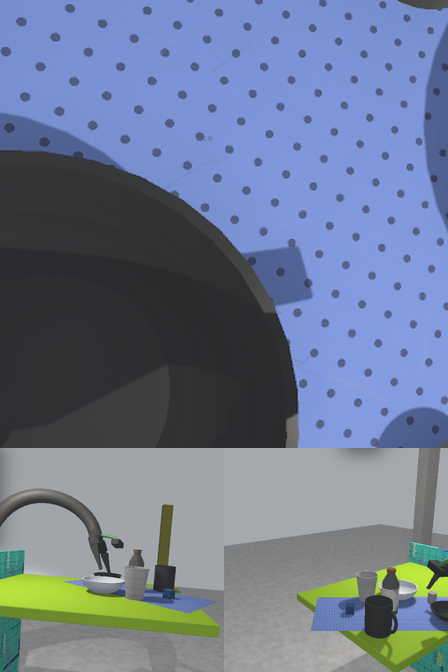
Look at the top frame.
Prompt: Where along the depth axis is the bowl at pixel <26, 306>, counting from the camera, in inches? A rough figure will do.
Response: Roughly 6 inches.

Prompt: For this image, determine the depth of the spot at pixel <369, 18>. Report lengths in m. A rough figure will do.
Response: Roughly 0.17 meters.

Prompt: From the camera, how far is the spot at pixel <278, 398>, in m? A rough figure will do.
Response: Roughly 0.13 meters.

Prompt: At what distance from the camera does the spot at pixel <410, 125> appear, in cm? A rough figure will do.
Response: Roughly 17 centimeters.

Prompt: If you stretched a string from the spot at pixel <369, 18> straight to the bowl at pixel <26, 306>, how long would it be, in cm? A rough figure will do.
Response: Roughly 14 centimeters.

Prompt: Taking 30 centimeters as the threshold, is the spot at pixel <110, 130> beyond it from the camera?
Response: No.

